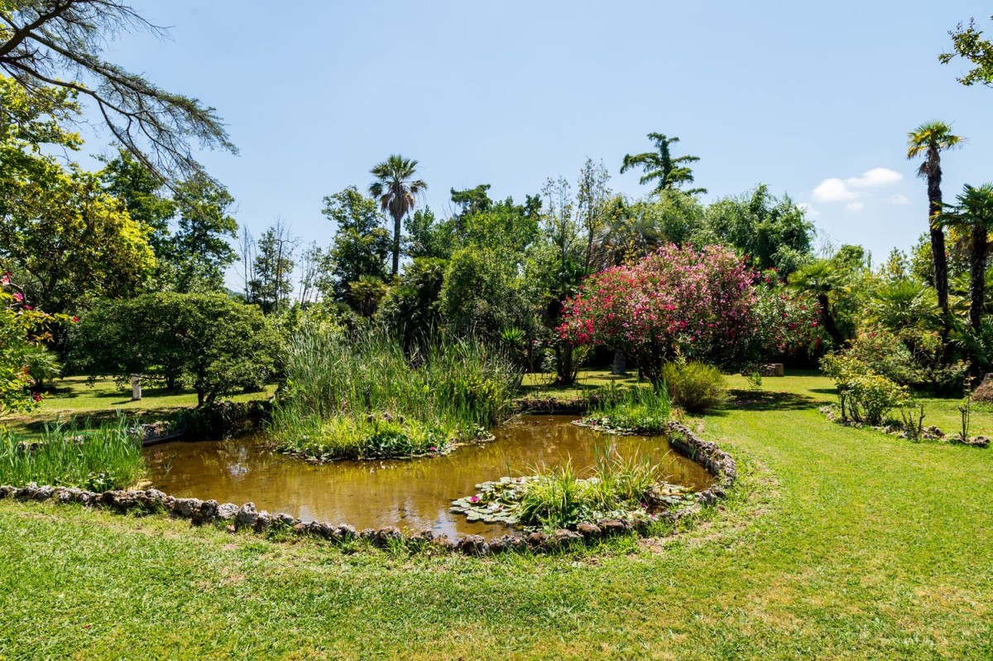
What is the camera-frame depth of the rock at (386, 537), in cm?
458.6
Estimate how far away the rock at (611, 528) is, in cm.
466.4
